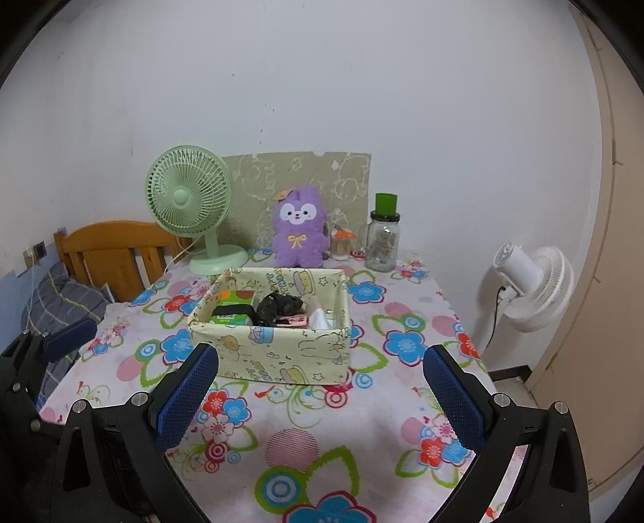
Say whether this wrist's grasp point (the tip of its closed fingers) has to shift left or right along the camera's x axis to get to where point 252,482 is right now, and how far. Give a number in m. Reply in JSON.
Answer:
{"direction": "left", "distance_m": 0.071}

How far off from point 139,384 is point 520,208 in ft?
3.60

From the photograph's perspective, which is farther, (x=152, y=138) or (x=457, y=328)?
(x=152, y=138)

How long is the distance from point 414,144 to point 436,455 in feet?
2.29

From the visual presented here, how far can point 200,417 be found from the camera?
0.25 meters

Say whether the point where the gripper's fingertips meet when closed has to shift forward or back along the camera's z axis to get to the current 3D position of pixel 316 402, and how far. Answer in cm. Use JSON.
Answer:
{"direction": "forward", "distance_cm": 15.5}

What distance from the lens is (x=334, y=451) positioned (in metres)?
0.22

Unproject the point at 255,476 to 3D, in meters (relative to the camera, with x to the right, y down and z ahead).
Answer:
(-0.067, 0.209, 0.190)

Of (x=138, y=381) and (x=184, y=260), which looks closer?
(x=138, y=381)

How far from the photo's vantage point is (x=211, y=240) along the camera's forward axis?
0.62m

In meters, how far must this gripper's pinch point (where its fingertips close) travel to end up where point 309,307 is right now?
0.25

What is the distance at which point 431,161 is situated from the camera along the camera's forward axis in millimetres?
602

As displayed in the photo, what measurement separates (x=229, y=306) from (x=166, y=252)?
2.119 ft

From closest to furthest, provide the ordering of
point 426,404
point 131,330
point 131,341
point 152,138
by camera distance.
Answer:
point 426,404 < point 131,341 < point 131,330 < point 152,138

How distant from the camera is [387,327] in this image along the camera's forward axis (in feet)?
1.36

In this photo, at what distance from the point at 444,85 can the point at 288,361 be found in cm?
78.4

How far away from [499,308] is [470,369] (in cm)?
45.2

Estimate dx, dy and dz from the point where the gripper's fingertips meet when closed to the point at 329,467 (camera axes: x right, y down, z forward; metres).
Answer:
(0.009, 0.165, 0.075)

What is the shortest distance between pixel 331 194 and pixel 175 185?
0.41m

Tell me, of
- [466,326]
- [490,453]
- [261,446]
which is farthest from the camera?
[466,326]

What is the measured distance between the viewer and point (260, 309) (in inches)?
12.86

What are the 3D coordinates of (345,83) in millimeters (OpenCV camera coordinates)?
(68, -518, 518)

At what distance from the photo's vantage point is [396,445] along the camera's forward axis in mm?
222

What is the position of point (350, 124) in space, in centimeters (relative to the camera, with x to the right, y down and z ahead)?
(8.1, -40.7, 57.5)

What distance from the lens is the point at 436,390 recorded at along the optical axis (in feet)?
0.30

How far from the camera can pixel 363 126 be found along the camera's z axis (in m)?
0.58
